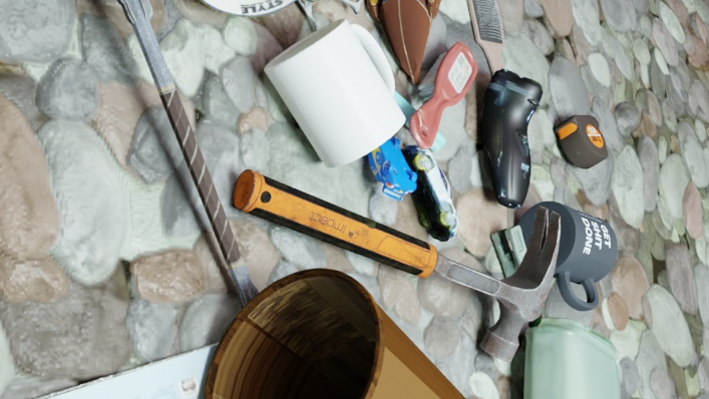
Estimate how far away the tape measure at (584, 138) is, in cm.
102.6
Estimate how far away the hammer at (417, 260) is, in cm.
73.6
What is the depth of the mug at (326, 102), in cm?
72.4
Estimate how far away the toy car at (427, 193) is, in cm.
79.4
